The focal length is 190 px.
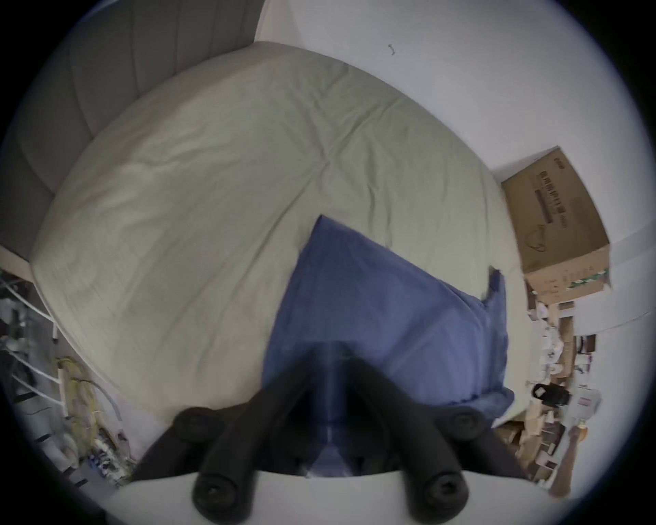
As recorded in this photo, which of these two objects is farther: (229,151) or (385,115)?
(385,115)

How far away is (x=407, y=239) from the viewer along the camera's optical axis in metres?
0.301

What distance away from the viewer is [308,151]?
299mm

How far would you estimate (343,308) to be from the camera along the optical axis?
234mm

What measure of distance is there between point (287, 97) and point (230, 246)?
388mm

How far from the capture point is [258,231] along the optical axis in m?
0.240

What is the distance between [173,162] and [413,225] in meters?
0.431

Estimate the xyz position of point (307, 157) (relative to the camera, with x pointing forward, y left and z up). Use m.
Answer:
(0.296, 0.035, 0.179)

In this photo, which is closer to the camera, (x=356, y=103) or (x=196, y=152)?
(x=196, y=152)

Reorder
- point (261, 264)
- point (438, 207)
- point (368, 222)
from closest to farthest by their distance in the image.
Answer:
1. point (261, 264)
2. point (368, 222)
3. point (438, 207)

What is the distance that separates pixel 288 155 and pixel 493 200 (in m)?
0.645

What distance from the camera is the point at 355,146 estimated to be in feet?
1.098

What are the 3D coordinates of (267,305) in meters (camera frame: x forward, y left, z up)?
(0.219, 0.072, -0.049)

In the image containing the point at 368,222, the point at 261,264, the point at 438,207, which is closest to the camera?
the point at 261,264

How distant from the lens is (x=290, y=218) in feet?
0.842

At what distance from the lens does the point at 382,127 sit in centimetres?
38.7

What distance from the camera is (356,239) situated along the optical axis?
27.0 cm

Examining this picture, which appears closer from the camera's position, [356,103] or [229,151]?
[229,151]

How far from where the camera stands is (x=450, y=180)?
403 mm

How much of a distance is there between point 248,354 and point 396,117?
637 millimetres

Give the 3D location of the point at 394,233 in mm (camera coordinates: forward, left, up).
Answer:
(296, -105, 47)

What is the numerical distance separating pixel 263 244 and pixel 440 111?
951mm

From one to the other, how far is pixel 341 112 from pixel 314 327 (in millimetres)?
455
